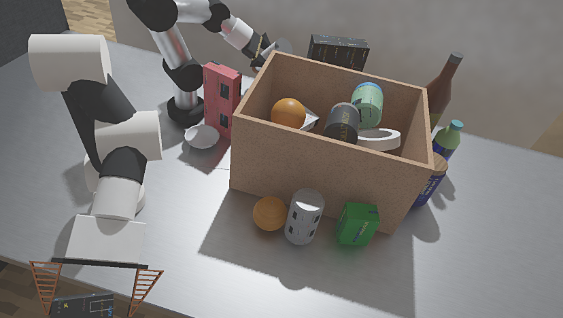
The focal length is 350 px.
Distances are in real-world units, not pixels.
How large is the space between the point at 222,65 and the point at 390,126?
1.563 ft

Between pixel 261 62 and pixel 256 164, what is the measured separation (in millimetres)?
401

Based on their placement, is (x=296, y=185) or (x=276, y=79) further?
(x=276, y=79)

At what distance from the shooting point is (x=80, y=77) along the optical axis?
1.544 ft

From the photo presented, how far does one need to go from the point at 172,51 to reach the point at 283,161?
384 mm

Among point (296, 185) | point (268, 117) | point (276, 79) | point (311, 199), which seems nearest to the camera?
point (311, 199)

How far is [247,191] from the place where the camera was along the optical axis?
2.722ft

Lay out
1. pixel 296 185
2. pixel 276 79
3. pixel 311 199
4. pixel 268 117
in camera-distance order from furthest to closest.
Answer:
pixel 268 117
pixel 276 79
pixel 296 185
pixel 311 199

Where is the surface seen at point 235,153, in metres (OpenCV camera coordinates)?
(-0.100, -0.013, 0.752)

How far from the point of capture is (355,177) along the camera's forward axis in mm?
711

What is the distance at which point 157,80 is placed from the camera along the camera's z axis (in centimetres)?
111.1

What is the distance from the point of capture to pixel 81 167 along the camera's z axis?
2.692ft

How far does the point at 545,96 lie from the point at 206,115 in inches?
48.28

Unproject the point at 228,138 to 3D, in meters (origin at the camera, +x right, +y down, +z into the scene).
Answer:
(-0.148, -0.057, 0.958)

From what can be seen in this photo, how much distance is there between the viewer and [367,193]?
0.734m

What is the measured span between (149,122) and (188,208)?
316mm

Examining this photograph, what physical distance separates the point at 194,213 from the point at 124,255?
11.87 inches

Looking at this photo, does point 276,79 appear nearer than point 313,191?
No

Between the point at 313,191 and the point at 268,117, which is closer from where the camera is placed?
the point at 313,191

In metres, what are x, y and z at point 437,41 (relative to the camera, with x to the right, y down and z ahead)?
(0.559, -0.422, 1.239)

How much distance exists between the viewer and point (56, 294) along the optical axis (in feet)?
4.063

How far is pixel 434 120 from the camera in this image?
0.931m

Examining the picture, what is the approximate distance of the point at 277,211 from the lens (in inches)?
28.58
